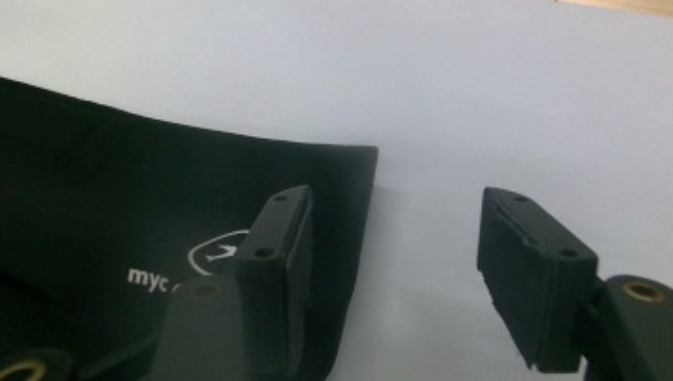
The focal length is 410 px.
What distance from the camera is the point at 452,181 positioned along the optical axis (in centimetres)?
16.0

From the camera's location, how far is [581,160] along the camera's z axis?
16.0cm

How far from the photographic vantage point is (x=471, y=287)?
13.2cm

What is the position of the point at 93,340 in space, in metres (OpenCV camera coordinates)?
(-0.070, 0.044, 0.123)

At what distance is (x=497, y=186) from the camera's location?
0.512 ft

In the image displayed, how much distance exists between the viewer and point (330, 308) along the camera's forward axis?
12.3cm

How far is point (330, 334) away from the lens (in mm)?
120

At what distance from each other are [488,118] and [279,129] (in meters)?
0.09

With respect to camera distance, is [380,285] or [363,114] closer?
[380,285]

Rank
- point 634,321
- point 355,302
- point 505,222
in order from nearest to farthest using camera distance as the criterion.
point 634,321
point 505,222
point 355,302

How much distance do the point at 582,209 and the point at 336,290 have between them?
96 mm

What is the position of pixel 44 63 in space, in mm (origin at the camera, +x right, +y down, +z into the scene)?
(-156, -68, 229)

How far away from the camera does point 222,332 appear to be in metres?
0.06

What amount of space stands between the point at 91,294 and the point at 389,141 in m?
0.12

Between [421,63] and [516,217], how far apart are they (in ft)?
0.46

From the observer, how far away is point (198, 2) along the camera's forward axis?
0.26 metres

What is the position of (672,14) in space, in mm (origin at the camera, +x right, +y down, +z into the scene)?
(216, -113, 251)

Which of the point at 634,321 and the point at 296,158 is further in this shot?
the point at 296,158

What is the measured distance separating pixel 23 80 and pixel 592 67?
0.29 metres

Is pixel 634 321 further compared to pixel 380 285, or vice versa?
pixel 380 285

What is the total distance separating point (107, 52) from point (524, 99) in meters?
0.22

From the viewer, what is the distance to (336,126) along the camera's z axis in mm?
183

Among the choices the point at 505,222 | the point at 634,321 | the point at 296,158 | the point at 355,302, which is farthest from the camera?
the point at 296,158
